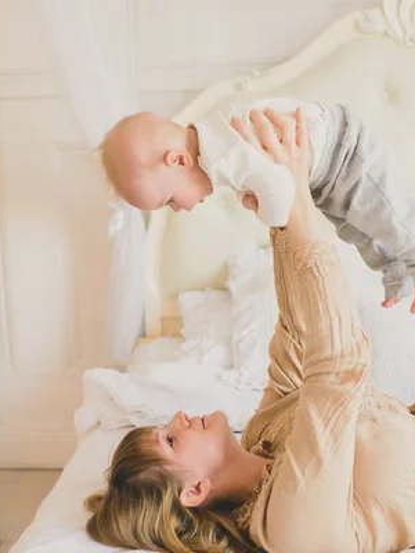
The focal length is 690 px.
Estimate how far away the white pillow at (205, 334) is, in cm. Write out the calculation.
Edges: (206, 289), (210, 368)
Physical span ~ 25.0 cm
Apparent span = sqrt((210 - 206)**2 + (368 - 289)**2) = 79 px
Depth = focal length * physical span / apparent span = 690 * 25.0 / 79 = 218.4 cm
